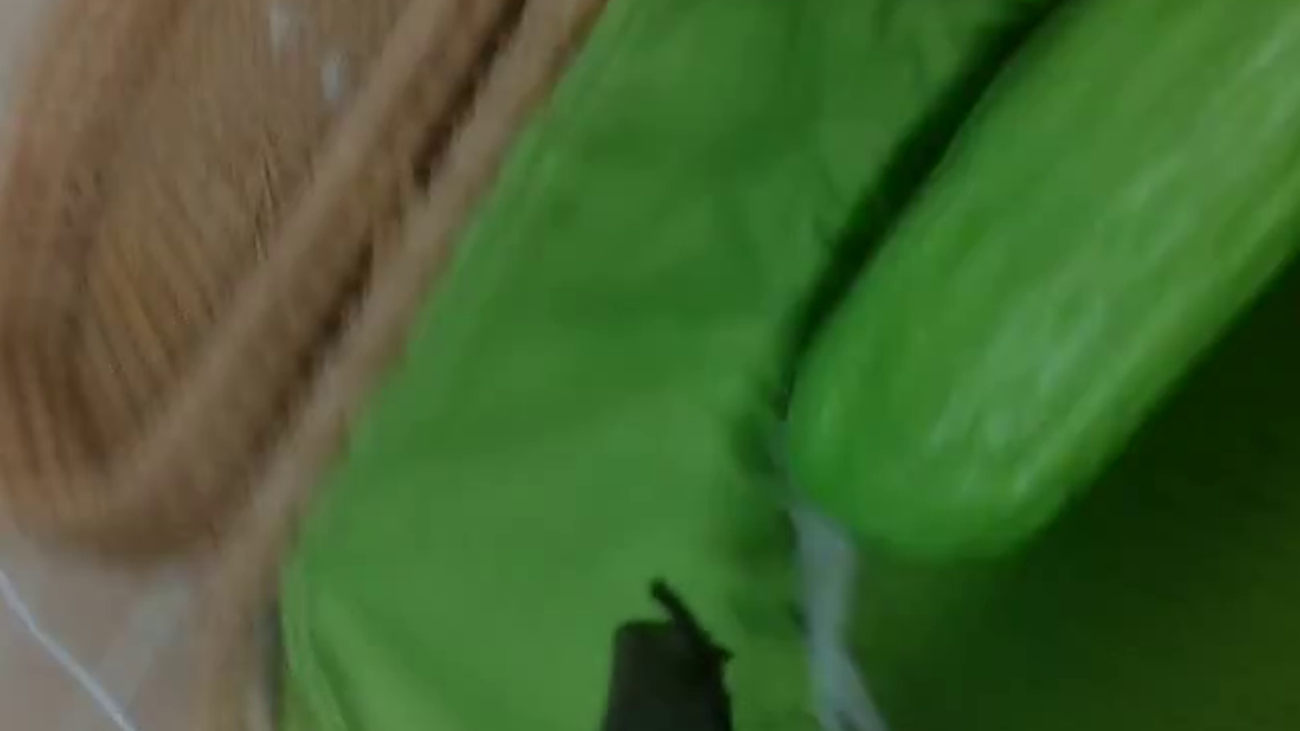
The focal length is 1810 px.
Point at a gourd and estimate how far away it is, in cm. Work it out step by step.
Pixel: (1117, 196)
Edges: (1008, 62), (1261, 291)
Size in the image = √((1261 − 1008)² + (291 − 62)²) = 341 px
Actual size ≈ 4.3 cm
Depth = focal length × actual size ÷ size in the image = 1810 × 4.3 ÷ 341 = 22.8 cm
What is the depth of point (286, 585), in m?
0.224
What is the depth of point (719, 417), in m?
0.255
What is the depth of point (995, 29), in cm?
24.1
